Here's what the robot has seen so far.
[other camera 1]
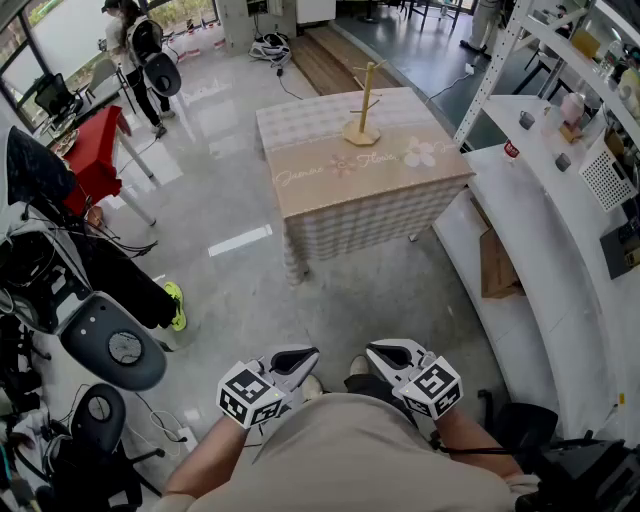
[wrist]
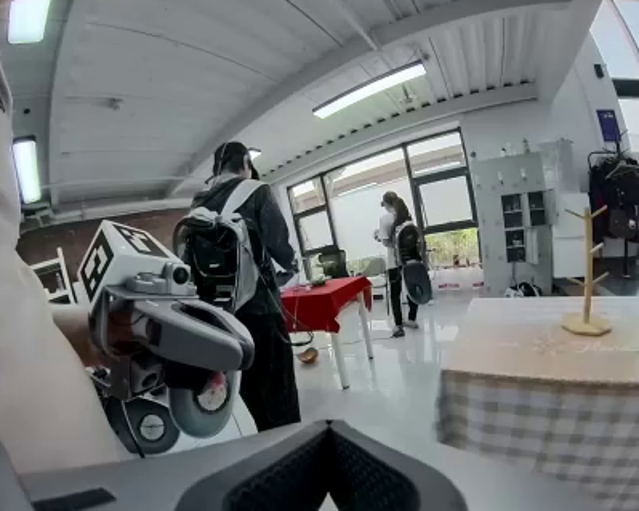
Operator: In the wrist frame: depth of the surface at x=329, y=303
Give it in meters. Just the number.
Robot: 1.63
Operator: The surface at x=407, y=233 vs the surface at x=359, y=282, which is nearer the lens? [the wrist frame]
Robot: surface at x=359, y=282
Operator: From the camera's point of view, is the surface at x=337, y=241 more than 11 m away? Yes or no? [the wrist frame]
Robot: no
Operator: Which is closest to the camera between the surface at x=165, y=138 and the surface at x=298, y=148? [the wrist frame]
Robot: surface at x=165, y=138
